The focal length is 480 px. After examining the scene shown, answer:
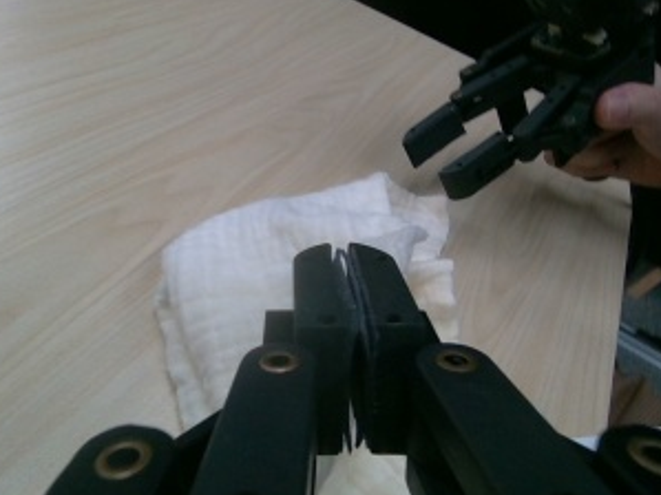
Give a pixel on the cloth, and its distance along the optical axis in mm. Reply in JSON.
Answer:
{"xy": [268, 255], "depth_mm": 193}

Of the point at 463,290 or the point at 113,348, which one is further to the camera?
the point at 463,290

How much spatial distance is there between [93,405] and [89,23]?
0.314 meters

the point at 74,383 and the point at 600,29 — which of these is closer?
the point at 74,383

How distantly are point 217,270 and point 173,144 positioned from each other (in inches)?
5.30

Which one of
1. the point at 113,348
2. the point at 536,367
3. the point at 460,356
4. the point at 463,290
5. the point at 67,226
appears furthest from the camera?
the point at 463,290

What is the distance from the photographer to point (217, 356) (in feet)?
0.577

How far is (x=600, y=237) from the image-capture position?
359mm

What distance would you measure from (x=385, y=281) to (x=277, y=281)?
10.0cm

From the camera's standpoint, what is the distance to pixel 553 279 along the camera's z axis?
1.010 ft

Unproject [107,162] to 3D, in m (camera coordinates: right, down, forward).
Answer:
(-0.125, -0.048, 0.258)

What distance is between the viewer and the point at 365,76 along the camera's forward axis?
433 mm

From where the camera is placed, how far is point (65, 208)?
0.228m

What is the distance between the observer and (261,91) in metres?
0.360

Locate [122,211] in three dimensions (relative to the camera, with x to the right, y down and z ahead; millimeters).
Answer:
(-107, -19, 238)

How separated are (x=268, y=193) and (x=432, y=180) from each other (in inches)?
4.97

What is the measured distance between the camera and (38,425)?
0.523 ft

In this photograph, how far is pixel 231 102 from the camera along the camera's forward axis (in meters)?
0.338
